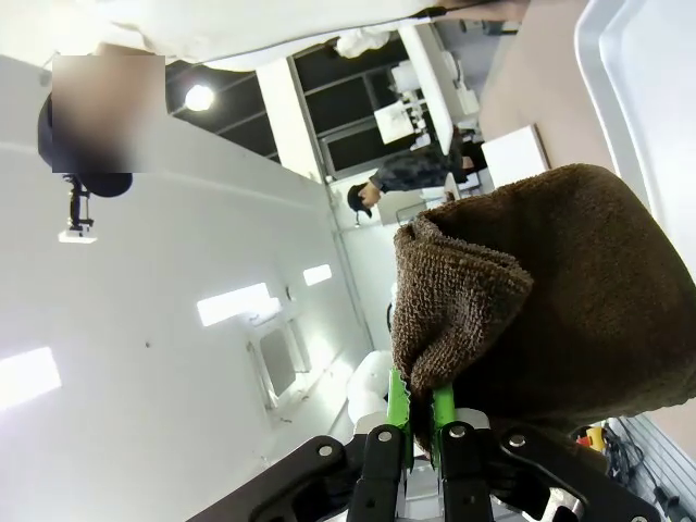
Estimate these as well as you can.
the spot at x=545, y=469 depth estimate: 82 mm
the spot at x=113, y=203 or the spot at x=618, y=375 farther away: the spot at x=113, y=203
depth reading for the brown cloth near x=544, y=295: 134 mm
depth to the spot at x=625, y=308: 126 mm
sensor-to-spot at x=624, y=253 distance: 127 mm
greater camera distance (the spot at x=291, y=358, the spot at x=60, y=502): the spot at x=291, y=358
